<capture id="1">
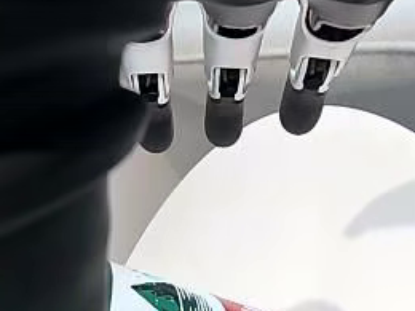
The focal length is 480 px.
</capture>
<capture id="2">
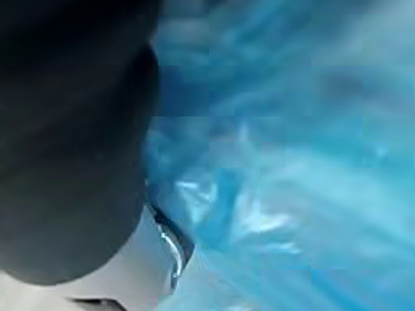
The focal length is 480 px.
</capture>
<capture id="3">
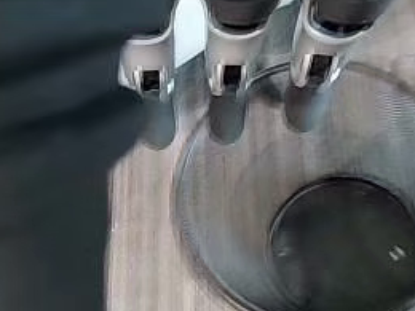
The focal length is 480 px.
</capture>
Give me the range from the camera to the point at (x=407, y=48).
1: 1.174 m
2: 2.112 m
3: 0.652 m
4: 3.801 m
3
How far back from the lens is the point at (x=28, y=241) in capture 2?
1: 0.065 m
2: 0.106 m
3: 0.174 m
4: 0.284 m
2
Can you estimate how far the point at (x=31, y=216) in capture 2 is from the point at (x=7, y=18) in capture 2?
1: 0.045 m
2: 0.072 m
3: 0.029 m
1
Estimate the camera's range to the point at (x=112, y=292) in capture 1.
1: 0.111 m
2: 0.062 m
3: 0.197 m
1
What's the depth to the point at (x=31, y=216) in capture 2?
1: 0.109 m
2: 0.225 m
1
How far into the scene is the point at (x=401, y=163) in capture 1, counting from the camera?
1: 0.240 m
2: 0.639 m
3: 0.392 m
1
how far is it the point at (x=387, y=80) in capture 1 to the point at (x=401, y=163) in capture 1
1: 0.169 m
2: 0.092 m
2
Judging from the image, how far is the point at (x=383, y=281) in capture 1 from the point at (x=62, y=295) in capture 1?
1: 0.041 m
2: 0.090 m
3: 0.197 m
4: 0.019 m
3
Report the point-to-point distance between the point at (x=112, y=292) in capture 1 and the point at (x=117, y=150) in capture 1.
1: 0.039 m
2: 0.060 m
2
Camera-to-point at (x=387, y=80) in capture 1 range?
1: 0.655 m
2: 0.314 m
2
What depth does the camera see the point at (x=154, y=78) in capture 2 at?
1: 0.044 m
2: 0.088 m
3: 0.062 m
2
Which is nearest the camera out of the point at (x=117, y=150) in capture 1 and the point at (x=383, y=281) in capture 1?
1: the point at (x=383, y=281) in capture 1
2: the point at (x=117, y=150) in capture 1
2
